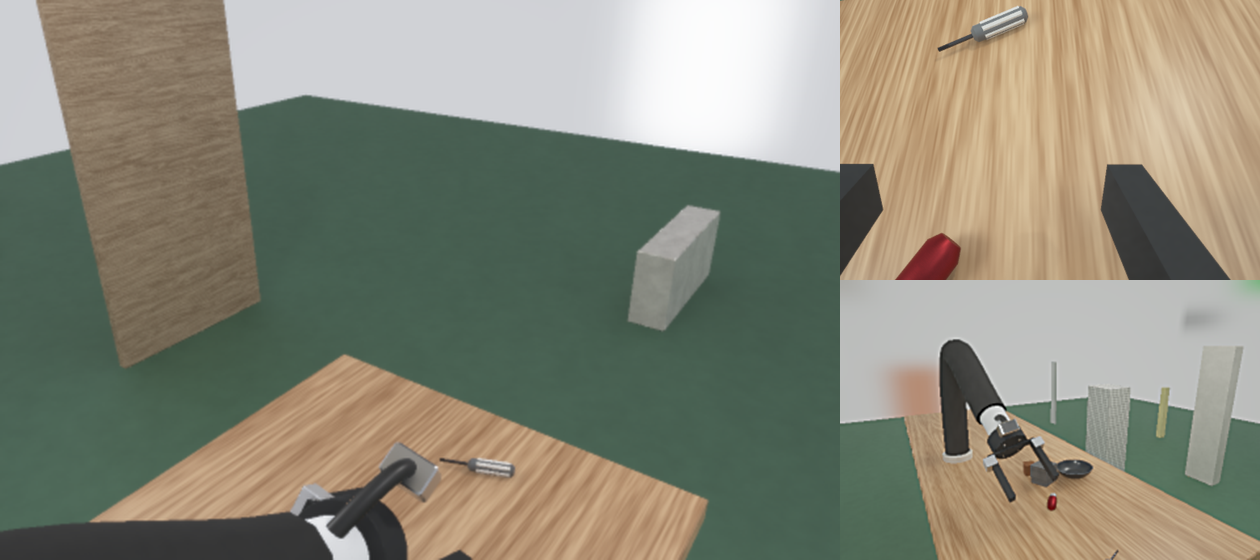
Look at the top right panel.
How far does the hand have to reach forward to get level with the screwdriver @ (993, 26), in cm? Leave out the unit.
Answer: 17.1
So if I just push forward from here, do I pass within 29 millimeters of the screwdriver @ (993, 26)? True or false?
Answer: False
